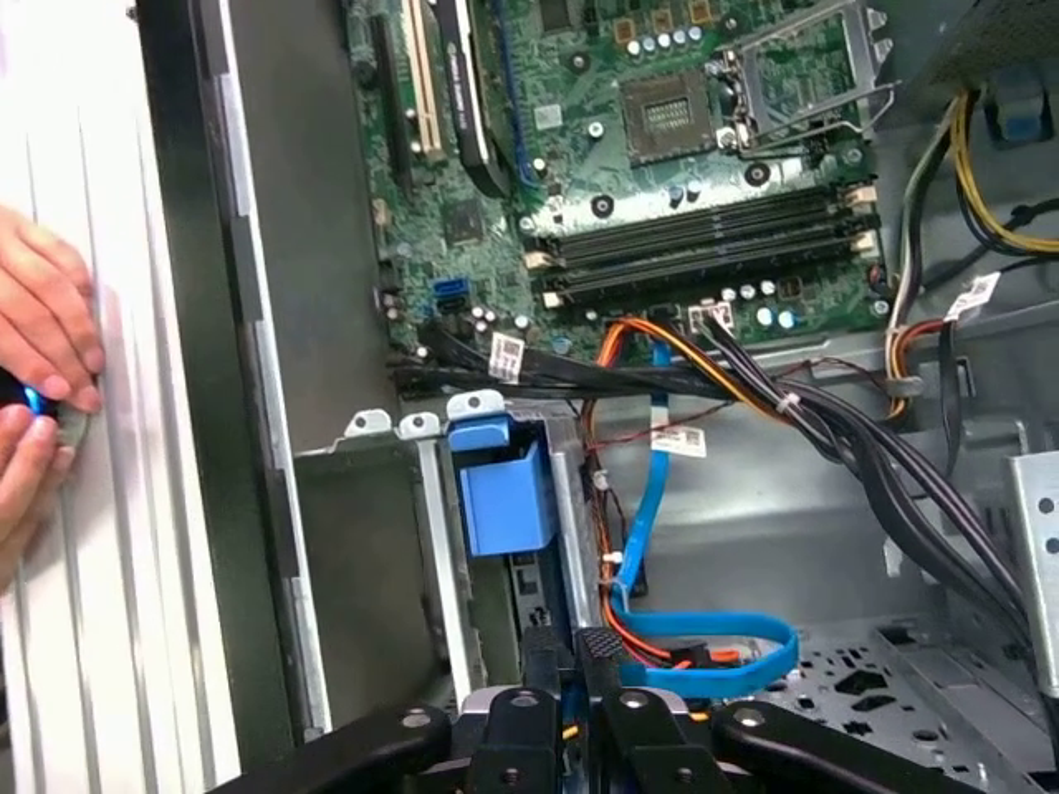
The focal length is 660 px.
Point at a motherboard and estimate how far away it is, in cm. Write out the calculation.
Position in the image: (586, 164)
Edge pixels: (369, 179), (872, 179)
Span in pixels = 872 - 369 = 503 px
True span ~ 25.2 cm
Distance from the camera = focal length * true span / span in pixels = 660 * 25.2 / 503 = 33.1 cm
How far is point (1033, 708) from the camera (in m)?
0.23
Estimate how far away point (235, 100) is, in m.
0.20
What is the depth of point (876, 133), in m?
0.32
